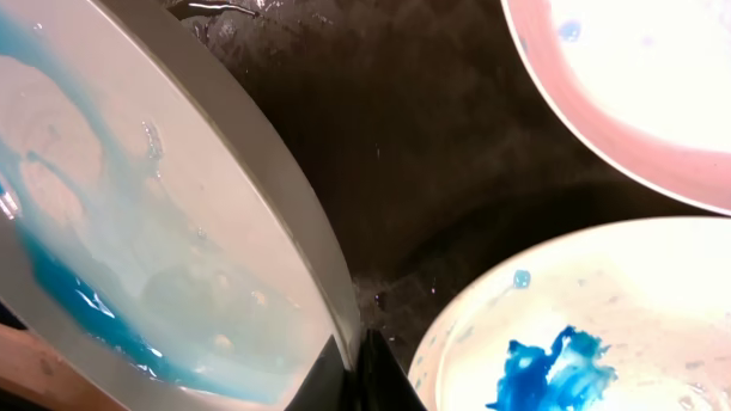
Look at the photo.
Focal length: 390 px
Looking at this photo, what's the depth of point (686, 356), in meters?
about 0.145 meters

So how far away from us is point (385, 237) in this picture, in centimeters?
about 17.5 centimeters

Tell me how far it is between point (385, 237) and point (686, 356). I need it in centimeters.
about 12.1 centimeters

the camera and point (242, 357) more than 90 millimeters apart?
yes

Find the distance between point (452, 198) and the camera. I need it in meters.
about 0.159 meters

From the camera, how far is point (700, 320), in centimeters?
about 13.9 centimeters

